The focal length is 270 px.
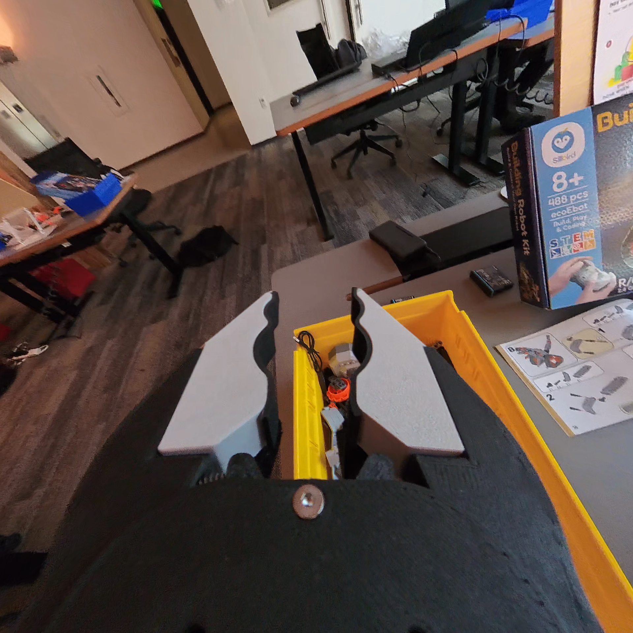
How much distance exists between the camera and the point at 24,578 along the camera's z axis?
2.799 feet

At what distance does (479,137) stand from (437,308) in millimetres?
2132

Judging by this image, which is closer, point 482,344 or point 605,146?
point 482,344

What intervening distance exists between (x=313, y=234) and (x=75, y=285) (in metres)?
2.357

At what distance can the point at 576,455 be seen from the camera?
0.914 ft

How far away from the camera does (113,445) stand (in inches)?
2.51

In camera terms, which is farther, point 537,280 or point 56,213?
point 56,213

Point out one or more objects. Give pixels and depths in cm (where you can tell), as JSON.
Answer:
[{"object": "black cable", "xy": [310, 346]}, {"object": "kit box", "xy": [575, 212], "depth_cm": 31.8}, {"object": "small black box", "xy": [491, 279], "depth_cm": 43.2}, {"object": "grey block", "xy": [341, 356], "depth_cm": 36.4}, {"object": "orange gear", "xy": [337, 388], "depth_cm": 36.8}, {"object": "yellow bin", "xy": [479, 363], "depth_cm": 28.7}]

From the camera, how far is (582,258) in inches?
12.96

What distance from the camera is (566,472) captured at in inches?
10.74

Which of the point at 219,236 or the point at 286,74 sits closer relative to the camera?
the point at 219,236

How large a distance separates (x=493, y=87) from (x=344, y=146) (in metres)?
1.715

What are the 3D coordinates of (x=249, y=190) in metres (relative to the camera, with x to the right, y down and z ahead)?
(-0.766, -1.434, 3.019)

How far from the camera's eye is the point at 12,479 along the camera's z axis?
1.415 m

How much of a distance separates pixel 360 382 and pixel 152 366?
1899mm

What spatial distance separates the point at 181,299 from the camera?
6.654ft

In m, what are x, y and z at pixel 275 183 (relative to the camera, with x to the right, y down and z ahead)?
(-0.445, -1.459, 2.905)

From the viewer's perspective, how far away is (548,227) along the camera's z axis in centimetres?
32.6
